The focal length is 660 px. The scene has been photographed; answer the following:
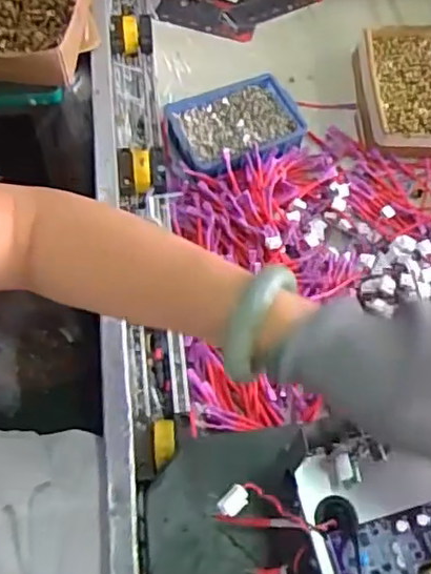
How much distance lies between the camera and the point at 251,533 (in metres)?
0.55

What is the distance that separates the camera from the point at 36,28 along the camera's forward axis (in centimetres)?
70.6

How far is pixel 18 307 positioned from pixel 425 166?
87.5cm

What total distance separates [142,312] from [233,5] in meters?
0.65

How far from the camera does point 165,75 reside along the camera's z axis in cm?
83.5

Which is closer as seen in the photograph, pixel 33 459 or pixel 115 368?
pixel 115 368

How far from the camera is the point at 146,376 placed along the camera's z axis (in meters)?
0.63

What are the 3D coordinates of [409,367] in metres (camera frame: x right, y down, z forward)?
(0.096, 0.039, 0.329)

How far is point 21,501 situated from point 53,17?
504 mm

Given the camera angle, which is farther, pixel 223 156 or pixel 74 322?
pixel 74 322

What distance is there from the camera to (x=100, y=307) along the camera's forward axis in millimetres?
424

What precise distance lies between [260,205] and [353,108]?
227 mm

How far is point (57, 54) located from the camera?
672 millimetres

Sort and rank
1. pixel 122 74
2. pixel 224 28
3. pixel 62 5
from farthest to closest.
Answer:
1. pixel 224 28
2. pixel 122 74
3. pixel 62 5

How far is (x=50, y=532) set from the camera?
0.61m

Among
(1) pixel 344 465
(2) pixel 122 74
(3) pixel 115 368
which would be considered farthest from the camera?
(2) pixel 122 74

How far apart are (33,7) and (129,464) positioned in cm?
50.9

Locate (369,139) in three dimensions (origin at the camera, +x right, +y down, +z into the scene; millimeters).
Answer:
(188, -180, 779)

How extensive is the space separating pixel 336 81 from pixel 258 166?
0.698 feet

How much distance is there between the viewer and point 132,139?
75.8 centimetres

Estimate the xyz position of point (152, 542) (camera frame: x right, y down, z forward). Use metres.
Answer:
(-0.047, 0.192, 0.529)

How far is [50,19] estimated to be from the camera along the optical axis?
0.71 m

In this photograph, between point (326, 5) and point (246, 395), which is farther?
point (326, 5)
